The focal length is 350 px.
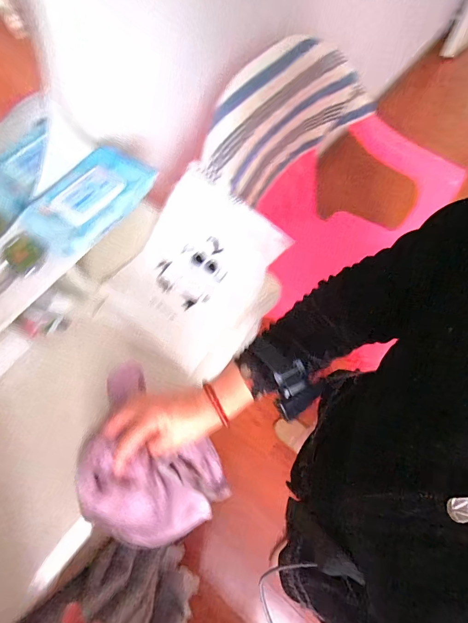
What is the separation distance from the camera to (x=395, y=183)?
3.299 ft

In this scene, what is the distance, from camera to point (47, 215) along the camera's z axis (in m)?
0.529

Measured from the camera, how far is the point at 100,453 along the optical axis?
1.278 feet

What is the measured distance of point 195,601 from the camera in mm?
1060

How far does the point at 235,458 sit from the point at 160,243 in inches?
34.44

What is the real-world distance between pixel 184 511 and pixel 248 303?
1.133 feet

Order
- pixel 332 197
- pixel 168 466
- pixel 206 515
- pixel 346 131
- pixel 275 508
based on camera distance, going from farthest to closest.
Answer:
pixel 275 508
pixel 332 197
pixel 346 131
pixel 206 515
pixel 168 466

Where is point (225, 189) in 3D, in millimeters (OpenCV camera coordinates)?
(-15, -226, 650)

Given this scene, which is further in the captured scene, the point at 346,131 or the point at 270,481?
the point at 270,481

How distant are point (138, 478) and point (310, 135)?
885 millimetres

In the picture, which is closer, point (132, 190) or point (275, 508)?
point (132, 190)

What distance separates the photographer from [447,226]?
0.294m

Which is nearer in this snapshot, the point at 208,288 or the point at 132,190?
the point at 132,190

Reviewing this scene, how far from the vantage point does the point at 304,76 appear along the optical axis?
0.800 meters

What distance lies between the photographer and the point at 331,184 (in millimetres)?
1057

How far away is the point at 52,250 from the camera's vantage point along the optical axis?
1.751 feet

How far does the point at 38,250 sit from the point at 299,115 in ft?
2.233

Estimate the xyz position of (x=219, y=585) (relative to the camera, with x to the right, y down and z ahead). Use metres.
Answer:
(-0.051, 0.930, 1.192)

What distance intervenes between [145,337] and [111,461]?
9.53 inches

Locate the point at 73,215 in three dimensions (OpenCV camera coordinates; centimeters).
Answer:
(-24.3, -14.6, 53.2)

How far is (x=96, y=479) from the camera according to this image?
15.02 inches

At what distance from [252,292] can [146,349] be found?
0.212 m

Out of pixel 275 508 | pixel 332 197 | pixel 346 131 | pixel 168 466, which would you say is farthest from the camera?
pixel 275 508
